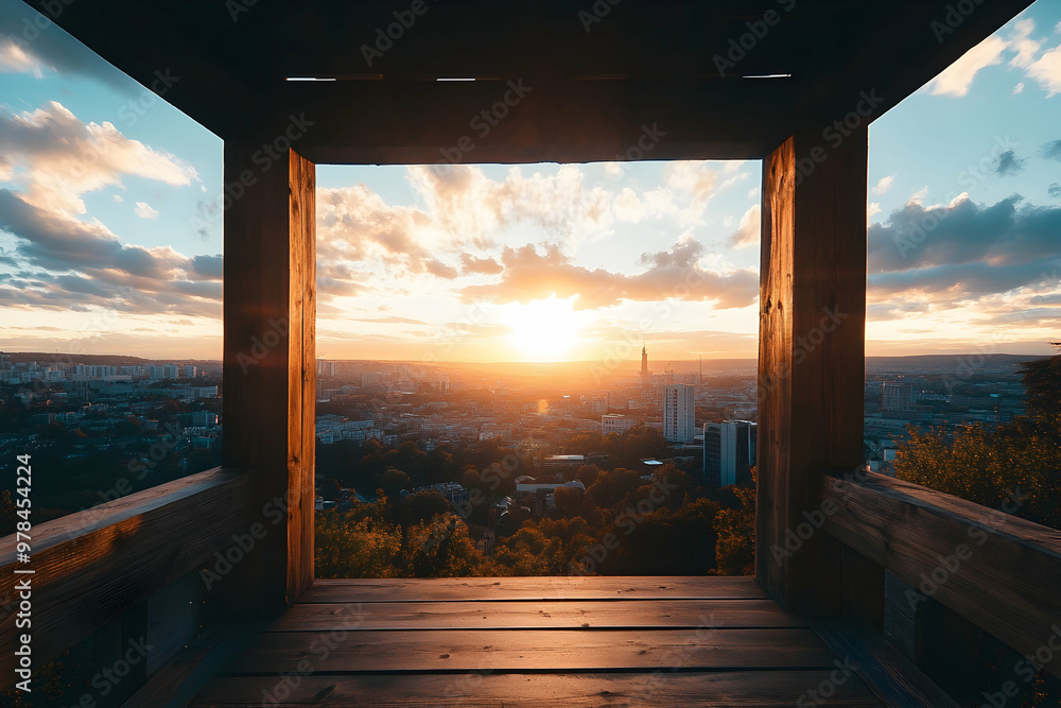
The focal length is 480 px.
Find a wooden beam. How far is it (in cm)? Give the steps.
Pixel: (536, 120)
Edge pixels: (281, 116), (786, 120)
Size in the image = √((786 − 281)² + (120 − 116)²) = 505 px
Actual size ≈ 230.8 cm
Depth = focal length × actual size / size in the image = 480 × 230.8 / 505 = 219.4 cm
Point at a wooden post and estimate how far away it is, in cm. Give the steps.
Pixel: (811, 360)
Edge pixels: (798, 610), (819, 135)
Size in the image = √((819 − 798)² + (610 − 135)²) = 475 px
Actual size ≈ 211.2 cm
Depth = focal length × actual size / size in the image = 480 × 211.2 / 475 = 213.4 cm
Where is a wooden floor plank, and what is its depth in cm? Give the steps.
Pixel: (528, 650)
Edge pixels: (231, 667), (825, 650)
Size in the image = √((825 − 231)² + (667 − 650)²) = 594 px
Actual size ≈ 232.3 cm
Depth = focal length × actual size / size in the image = 480 × 232.3 / 594 = 187.7 cm
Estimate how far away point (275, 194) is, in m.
2.23
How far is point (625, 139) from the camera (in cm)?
221.9
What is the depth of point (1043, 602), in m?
1.27
